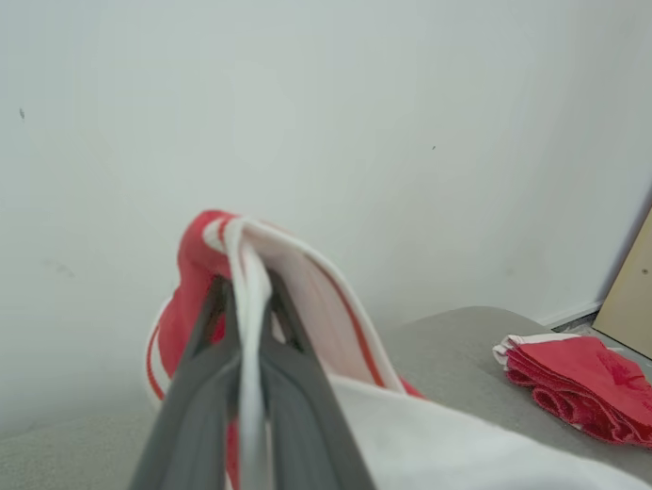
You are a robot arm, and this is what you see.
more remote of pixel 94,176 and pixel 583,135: pixel 583,135
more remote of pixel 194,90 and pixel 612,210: pixel 612,210
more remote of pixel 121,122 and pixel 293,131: pixel 293,131
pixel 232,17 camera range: 46.0 cm
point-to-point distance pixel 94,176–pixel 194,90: 13.7 cm
